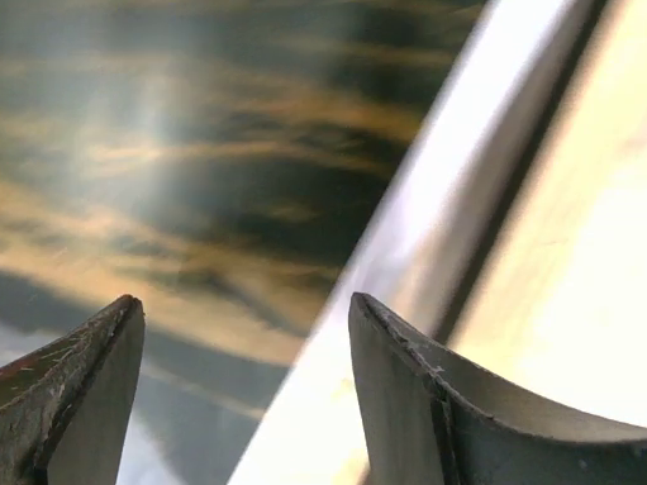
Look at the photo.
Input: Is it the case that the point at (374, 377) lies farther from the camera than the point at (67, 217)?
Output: Nope
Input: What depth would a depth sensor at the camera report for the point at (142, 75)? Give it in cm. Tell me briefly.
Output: 14.2 centimeters or so.
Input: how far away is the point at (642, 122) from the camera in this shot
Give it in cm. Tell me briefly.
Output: Roughly 13.9 centimeters.
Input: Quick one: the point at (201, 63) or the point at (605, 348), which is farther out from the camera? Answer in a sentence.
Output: My answer is the point at (605, 348).
